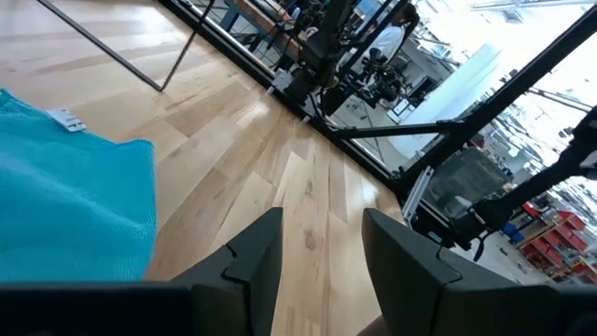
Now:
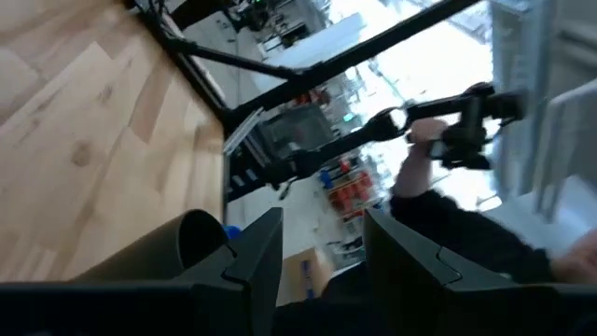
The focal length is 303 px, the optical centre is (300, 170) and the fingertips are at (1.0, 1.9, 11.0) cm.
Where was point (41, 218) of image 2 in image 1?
[303, 296]
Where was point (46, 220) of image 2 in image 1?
[306, 297]
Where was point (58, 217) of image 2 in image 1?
[311, 293]
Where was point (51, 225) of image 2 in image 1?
[310, 301]
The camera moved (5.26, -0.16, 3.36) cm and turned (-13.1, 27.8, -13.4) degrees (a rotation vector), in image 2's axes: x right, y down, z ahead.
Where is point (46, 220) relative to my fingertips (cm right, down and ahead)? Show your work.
Same point in image 1: (306, 297)
Lens distortion: small
With the camera's turn undone = (306, 297) rotated by (13.1, -27.8, 13.4) degrees = (129, 212)
Parallax in x = 129 - 46 = 83 px
Pixels from centre = 129 - 300 = -171 px
Depth = (focal length × move right - pixels from centre × move ahead) / parallax = (303 × 5.26 - (-171) × 3.36) / 83 = (1593.78 - (-574.56)) / 83 = 2168.34 / 83 = 26.1 cm
Right of the camera ≈ -22.2 cm
Down from the camera ≈ 4.4 cm
Offset = (right, down, depth) - fingertips = (-22.2, 4.4, 26.1) - (1.0, 1.9, 11.0) = (-23.2, 2.5, 15.1) cm
Between the fingers? no
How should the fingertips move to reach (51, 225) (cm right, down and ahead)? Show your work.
Same point in image 1: (310, 301)
Lens distortion: small
With the camera's turn undone = (310, 301) rotated by (13.1, -27.8, 13.4) degrees = (133, 216)
Parallax in x = 133 - 51 = 82 px
Pixels from centre = 133 - 300 = -167 px
Depth = (focal length × move right - pixels from centre × move ahead) / parallax = (303 × 5.26 - (-167) × 3.36) / 82 = (1593.78 - (-561.12)) / 82 = 2154.9 / 82 = 26.3 cm
Right of the camera ≈ -21.9 cm
Down from the camera ≈ 4.8 cm
Offset = (right, down, depth) - fingertips = (-21.9, 4.8, 26.3) - (1.0, 1.9, 11.0) = (-22.9, 2.9, 15.3) cm
Between the fingers? no
